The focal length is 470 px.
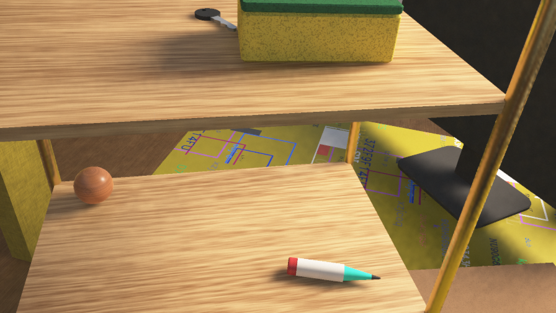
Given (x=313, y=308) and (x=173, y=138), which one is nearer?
(x=313, y=308)

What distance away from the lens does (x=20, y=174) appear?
150.1cm

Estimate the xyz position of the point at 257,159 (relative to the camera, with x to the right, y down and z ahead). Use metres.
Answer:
(-0.042, 0.007, 0.965)

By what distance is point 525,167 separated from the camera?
30.88 inches

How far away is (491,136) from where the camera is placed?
30.5cm

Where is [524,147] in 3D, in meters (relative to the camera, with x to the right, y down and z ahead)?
(0.409, -0.015, 0.779)

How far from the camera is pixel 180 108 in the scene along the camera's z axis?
0.855 feet

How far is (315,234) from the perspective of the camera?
1.594 ft

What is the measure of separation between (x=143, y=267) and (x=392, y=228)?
50.3 centimetres

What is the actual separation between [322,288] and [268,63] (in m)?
0.221

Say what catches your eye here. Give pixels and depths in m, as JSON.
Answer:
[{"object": "key", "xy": [214, 17], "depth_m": 0.375}, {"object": "ball", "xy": [93, 185], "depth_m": 0.481}, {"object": "marker", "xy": [326, 271], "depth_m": 0.428}]

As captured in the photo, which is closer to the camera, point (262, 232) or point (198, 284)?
point (198, 284)

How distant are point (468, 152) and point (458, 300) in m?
0.362

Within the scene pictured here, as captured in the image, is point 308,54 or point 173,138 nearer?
point 308,54

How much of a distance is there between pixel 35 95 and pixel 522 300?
0.641 metres

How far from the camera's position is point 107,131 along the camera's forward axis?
9.77 inches

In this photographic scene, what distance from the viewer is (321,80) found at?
30.0cm

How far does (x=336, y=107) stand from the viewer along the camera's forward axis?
272mm
